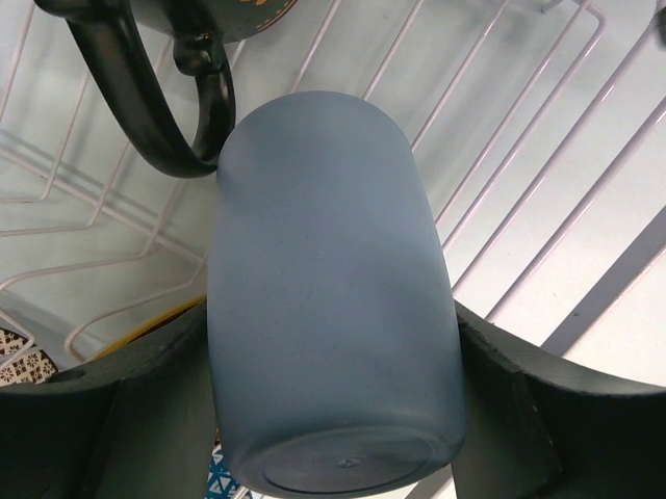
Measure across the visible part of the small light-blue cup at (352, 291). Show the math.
Physical size ~ 6.0 cm
Edge pixels: (207, 308), (448, 281)
Size in pixels = sqrt((448 - 207)**2 + (308 - 281)**2) = 243 px
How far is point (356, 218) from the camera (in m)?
0.10
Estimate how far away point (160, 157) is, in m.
0.12
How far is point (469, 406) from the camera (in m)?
0.10
